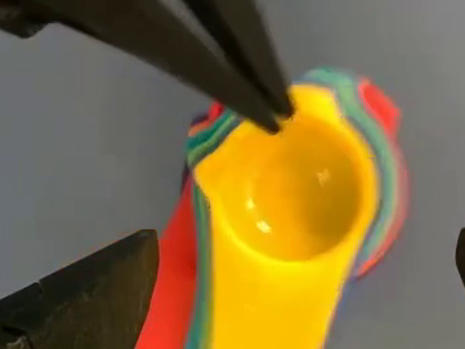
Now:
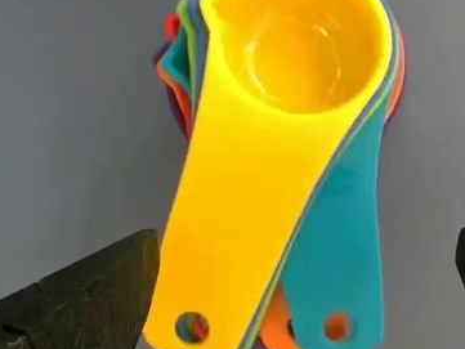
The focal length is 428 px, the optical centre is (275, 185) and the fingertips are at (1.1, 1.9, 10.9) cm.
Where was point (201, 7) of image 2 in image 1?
[197, 178]
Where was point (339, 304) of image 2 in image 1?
out of view
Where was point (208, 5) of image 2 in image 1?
[203, 176]
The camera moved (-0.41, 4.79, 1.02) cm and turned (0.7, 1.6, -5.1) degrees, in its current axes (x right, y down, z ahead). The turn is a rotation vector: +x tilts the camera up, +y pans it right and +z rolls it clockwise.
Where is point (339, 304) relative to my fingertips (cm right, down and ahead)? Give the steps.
Match in image 1: out of view, so can't triangulate
Depth by eye ≈ 12.5 cm
Right of the camera = (x − centre x) × depth ÷ focal length = (339 − 275) × 12.5 ÷ 428 = 1.9 cm
Down from the camera = (y − centre y) × depth ÷ focal length = (304 − 185) × 12.5 ÷ 428 = 3.5 cm
Offset = (right, down, depth) − fingertips = (1.9, 3.5, 12.5) − (1.1, 1.9, 10.9) = (0.8, 1.6, 1.6) cm
Between the fingers? no
